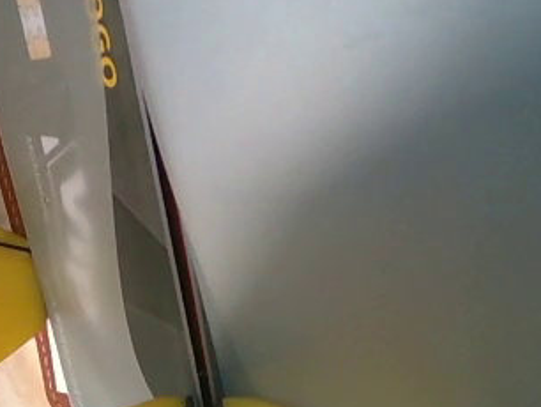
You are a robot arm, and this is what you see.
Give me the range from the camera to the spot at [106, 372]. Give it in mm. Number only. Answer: 116
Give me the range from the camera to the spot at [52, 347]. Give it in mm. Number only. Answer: 145
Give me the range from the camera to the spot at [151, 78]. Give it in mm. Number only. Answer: 84
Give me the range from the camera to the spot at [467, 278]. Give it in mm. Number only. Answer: 63
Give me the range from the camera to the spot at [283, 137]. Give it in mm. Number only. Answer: 72
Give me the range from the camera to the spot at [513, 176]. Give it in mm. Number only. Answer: 58
